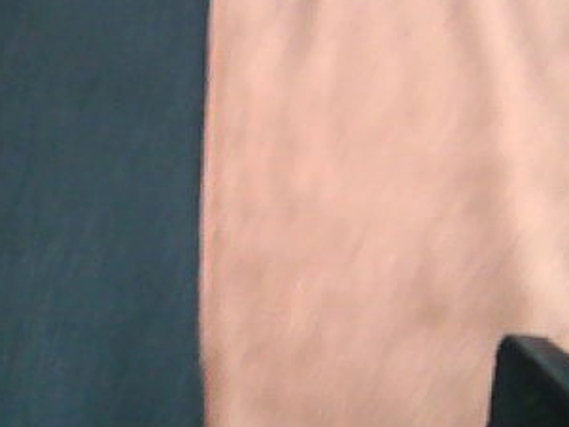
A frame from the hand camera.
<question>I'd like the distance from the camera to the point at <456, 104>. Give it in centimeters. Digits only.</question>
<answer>42.6</answer>
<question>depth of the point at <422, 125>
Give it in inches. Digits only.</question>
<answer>16.2</answer>
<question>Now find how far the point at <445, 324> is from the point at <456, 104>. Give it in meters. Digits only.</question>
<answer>0.103</answer>
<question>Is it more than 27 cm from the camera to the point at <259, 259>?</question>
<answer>yes</answer>
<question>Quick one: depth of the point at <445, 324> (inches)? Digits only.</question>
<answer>15.2</answer>
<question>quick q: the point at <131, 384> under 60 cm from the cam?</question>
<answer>yes</answer>
